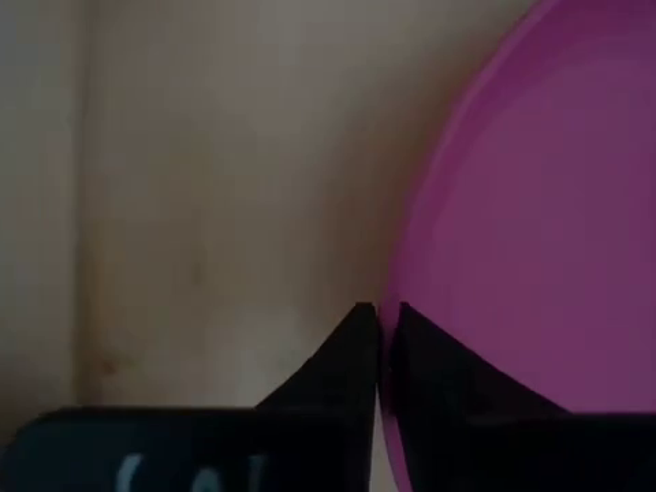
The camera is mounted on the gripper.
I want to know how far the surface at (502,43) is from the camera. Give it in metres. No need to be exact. It's roughly 0.11 metres from the lens.
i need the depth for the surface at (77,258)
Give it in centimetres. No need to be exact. Its depth is about 12 centimetres.
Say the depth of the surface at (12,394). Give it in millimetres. 120 millimetres from the camera.
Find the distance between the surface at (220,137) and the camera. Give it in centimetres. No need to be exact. About 12 centimetres from the camera.
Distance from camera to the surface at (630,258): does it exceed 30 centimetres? no
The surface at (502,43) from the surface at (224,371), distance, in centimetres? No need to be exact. I'd say 12 centimetres.
